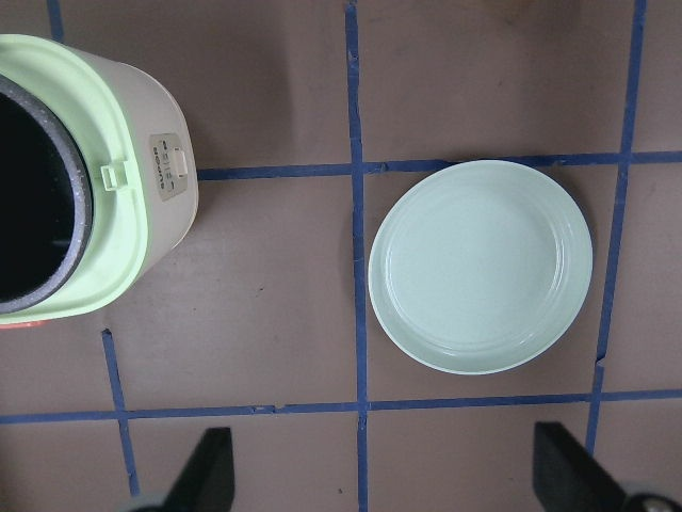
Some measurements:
Measured from the camera, the closer of the small button panel at (x=168, y=171) and the cooker at (x=129, y=244) is the cooker.
From the look of it, the surface at (x=540, y=173) is 42 cm from the camera.
Going straight from the cooker at (x=129, y=244) to the small button panel at (x=168, y=171) covers 7 cm.
